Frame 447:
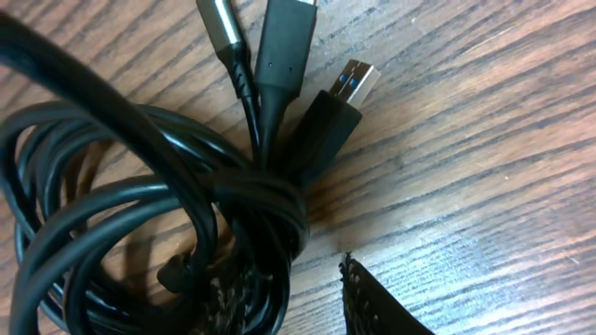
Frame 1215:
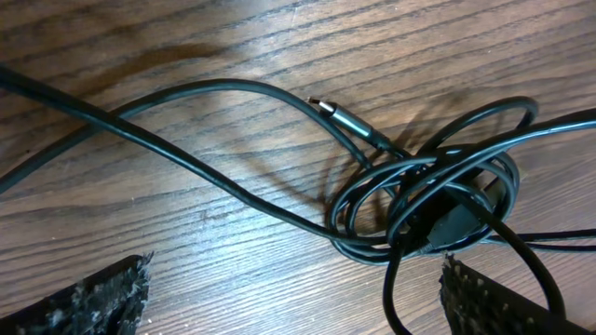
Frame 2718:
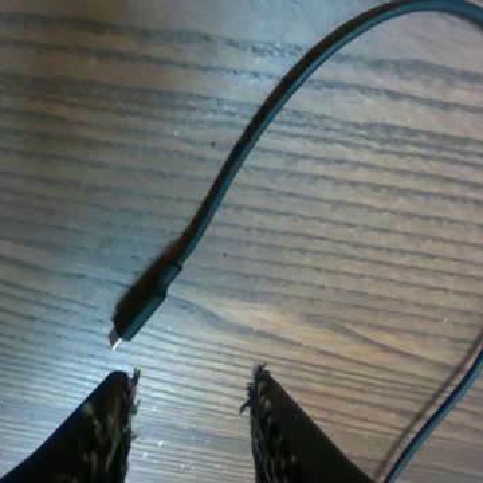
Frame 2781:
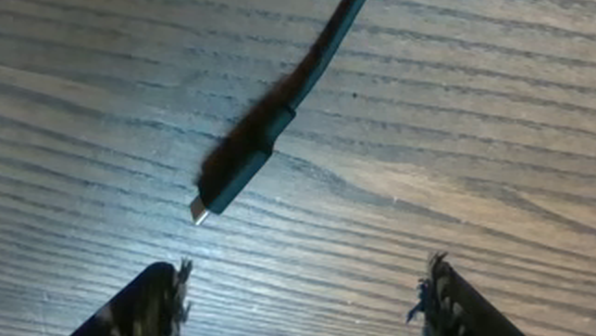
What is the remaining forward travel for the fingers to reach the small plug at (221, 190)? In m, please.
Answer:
About 0.069 metres.
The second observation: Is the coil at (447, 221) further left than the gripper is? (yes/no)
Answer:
No.
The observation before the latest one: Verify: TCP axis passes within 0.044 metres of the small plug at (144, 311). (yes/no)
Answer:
Yes.
